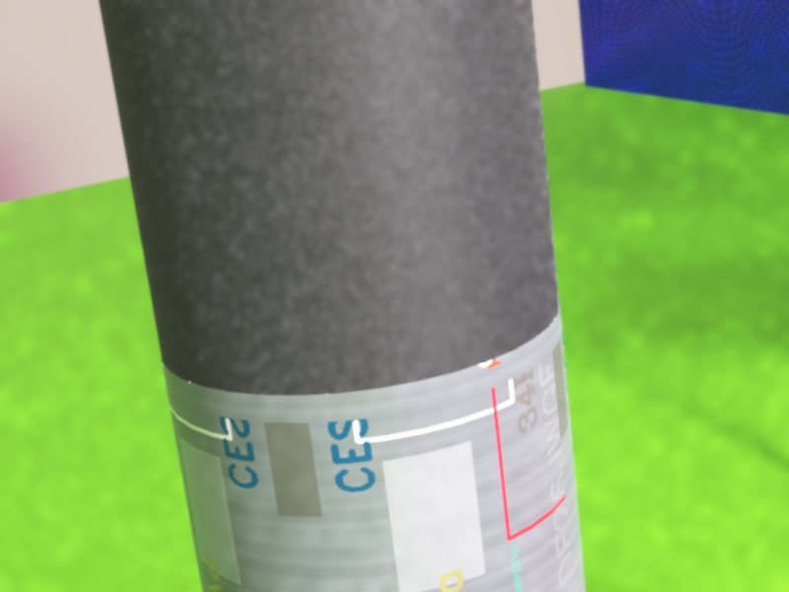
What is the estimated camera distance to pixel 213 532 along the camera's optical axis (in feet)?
0.977

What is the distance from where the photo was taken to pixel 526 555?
0.963ft

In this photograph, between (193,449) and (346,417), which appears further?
(193,449)

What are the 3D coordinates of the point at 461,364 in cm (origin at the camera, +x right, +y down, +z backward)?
(1.3, 1.3, -27.5)

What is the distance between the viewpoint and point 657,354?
2.479 meters

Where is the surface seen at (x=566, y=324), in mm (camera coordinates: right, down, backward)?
(328, 54, -2698)

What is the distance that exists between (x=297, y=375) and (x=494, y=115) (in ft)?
0.204

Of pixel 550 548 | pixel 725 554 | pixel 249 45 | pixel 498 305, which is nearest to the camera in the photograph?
pixel 249 45

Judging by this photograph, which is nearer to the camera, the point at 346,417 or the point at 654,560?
the point at 346,417

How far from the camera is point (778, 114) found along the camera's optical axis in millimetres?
4396

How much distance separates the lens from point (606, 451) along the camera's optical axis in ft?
6.919

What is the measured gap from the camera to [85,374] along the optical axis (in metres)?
2.755

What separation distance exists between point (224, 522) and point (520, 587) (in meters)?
0.063

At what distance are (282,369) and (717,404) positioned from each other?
6.684ft

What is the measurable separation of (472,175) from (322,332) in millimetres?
41

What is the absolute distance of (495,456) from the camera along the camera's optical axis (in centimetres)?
28.3

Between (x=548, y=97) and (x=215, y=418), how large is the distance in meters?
5.043

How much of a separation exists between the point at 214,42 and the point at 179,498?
6.330 ft

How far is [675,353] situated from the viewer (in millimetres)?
2473

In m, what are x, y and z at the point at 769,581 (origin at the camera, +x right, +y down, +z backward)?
(0.448, 0.341, -1.689)

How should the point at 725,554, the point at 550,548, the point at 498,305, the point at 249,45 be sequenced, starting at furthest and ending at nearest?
the point at 725,554 → the point at 550,548 → the point at 498,305 → the point at 249,45

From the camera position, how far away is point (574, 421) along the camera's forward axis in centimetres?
223.3
